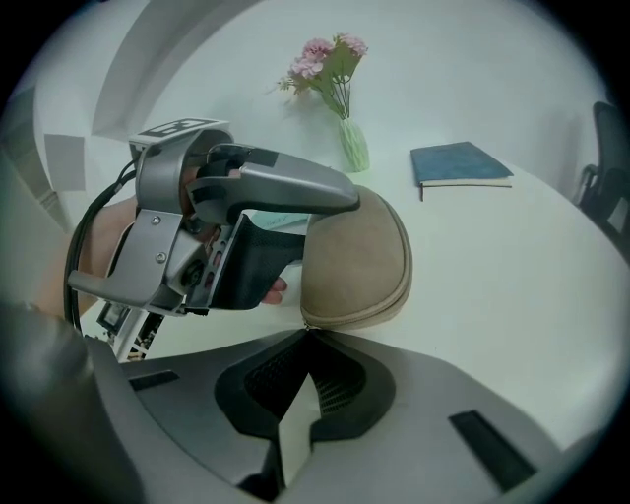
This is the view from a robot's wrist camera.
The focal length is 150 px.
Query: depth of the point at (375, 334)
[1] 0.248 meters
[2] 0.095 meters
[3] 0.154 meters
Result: [2]
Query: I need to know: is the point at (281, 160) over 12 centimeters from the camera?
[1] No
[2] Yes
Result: [1]
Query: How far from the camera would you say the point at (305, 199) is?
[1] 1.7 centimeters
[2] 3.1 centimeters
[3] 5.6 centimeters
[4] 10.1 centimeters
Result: [4]
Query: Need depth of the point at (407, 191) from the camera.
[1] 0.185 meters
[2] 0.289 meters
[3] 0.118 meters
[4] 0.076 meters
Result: [1]
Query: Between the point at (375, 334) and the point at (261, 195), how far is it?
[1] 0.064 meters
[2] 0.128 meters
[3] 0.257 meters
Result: [2]
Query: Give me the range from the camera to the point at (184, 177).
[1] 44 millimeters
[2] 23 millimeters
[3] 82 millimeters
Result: [3]
